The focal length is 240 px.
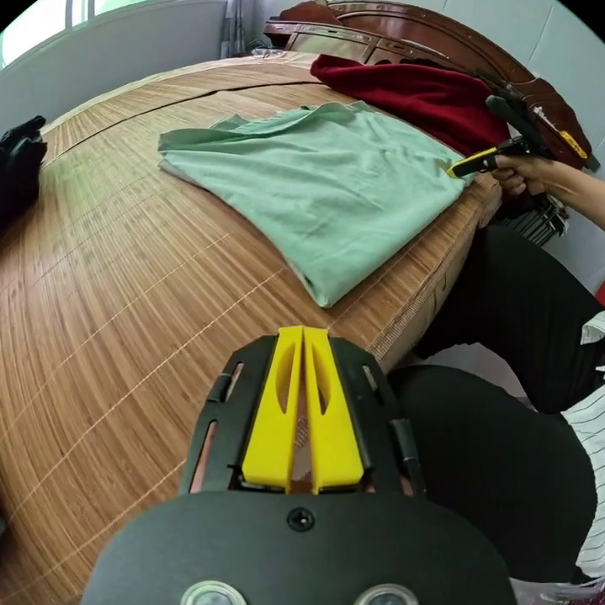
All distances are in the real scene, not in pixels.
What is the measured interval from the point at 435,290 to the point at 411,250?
6.3cm

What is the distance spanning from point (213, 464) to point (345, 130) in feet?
2.131

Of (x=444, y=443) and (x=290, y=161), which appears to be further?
(x=290, y=161)

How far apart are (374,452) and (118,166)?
57.0 cm

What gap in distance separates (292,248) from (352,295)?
0.080m

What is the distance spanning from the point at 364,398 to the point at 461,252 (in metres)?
0.391

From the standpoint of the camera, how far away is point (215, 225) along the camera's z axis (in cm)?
27.7

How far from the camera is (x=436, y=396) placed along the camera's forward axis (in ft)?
0.720

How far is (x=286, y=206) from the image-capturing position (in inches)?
11.15

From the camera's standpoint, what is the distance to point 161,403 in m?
0.169

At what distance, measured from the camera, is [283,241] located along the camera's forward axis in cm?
25.1

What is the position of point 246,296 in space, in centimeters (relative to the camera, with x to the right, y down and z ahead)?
(-5.5, -0.6, 23.1)

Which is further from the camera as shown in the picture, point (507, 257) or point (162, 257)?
point (507, 257)

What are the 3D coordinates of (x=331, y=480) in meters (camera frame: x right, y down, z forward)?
(0.008, 0.050, 0.054)

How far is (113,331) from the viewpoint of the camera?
0.635ft

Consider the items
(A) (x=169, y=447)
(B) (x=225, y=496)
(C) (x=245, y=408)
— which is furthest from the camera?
(A) (x=169, y=447)

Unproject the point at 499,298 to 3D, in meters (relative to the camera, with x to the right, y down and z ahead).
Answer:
(0.372, -0.021, 0.360)

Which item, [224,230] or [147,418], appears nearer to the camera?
[147,418]

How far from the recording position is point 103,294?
212mm

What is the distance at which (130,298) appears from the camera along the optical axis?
0.214 m

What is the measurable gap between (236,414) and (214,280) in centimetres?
18.8

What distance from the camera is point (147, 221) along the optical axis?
0.888 ft

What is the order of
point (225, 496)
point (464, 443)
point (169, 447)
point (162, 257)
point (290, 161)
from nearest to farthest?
point (225, 496) < point (169, 447) < point (464, 443) < point (162, 257) < point (290, 161)
